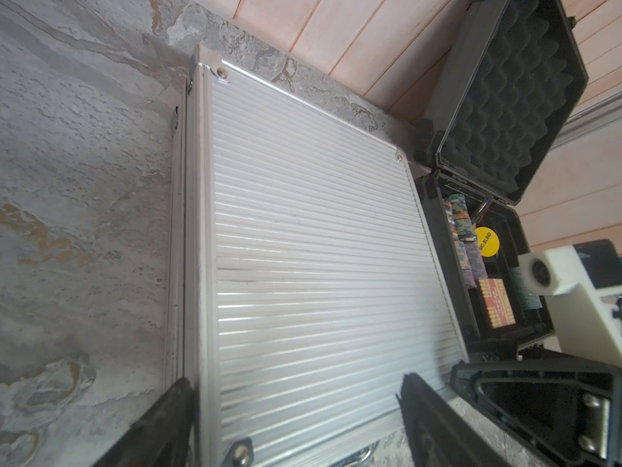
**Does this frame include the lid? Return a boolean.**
True

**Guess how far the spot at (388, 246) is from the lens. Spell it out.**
Seven inches.

